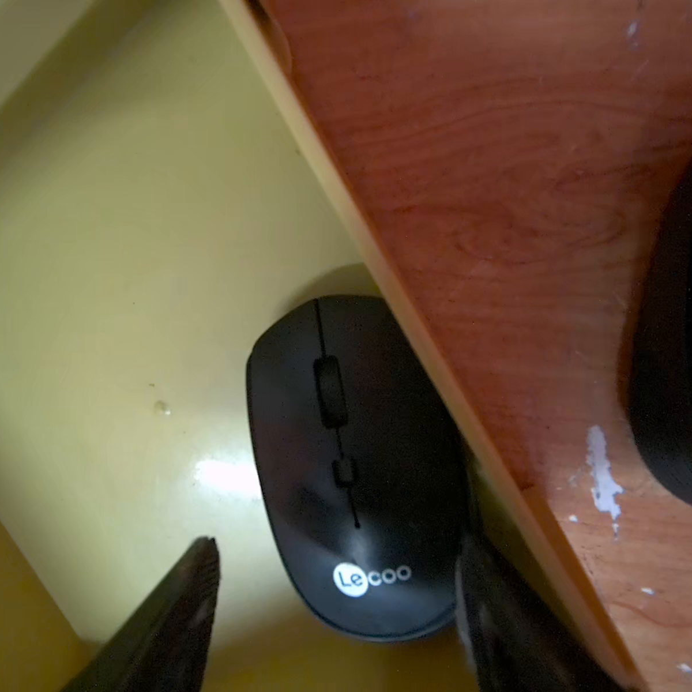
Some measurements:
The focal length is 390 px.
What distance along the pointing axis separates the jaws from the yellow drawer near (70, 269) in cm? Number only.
7.0
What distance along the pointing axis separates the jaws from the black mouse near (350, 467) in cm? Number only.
1.2
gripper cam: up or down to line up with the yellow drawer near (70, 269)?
up
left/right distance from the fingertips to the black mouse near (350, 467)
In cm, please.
0.1 to the right
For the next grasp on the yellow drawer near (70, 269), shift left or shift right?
left
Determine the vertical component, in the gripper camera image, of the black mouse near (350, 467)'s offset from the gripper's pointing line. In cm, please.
1.6 up
